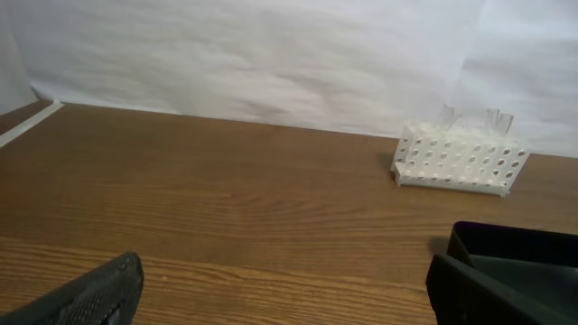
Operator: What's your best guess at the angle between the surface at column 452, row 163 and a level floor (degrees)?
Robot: approximately 87 deg
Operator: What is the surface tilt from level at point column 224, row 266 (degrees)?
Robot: approximately 0 deg
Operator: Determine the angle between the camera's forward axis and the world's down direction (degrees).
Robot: approximately 60 deg
